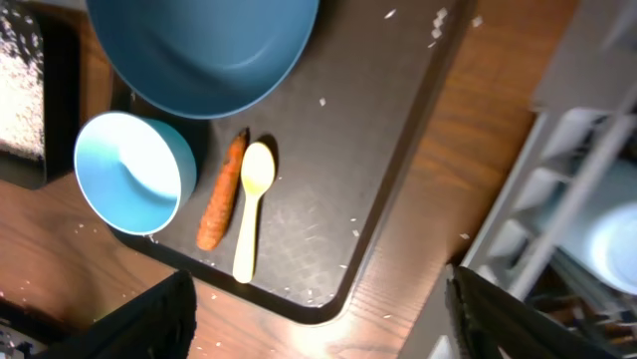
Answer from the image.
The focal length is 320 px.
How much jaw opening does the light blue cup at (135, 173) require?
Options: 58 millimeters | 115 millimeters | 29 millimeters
115 millimeters

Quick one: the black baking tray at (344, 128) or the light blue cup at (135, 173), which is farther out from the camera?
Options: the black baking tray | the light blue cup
the light blue cup

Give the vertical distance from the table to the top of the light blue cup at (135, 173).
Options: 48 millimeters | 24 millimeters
48 millimeters

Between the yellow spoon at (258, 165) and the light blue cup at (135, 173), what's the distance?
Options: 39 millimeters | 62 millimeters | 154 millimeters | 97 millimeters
154 millimeters

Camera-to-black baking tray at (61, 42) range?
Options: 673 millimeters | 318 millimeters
318 millimeters

